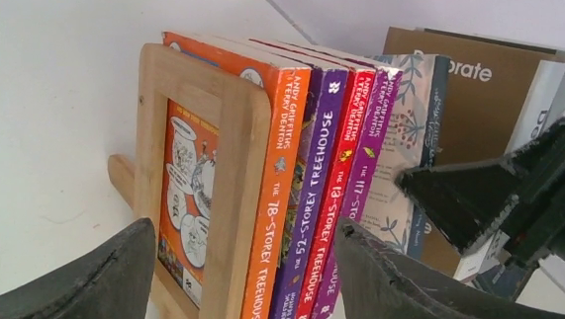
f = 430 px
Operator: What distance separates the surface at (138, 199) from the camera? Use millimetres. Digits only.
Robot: 338
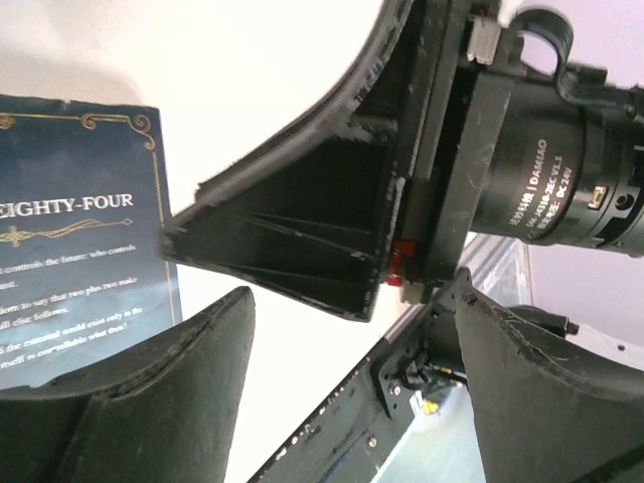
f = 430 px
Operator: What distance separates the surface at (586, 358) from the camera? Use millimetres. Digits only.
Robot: 79
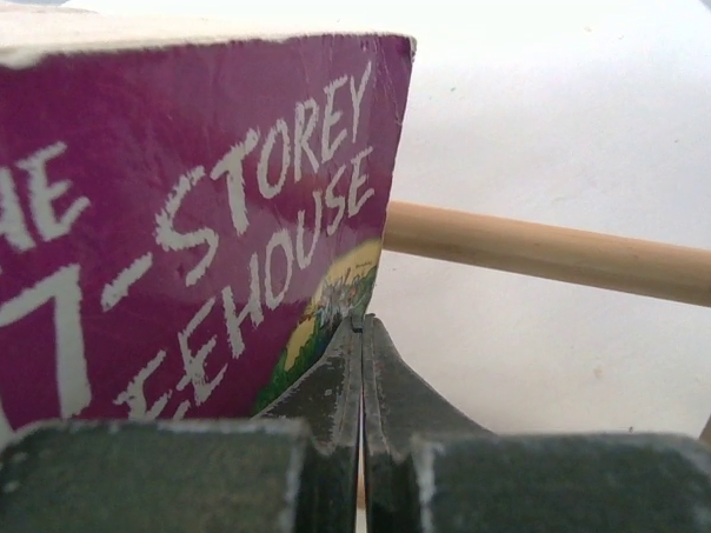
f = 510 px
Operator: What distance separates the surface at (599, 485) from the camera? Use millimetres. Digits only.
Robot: 31
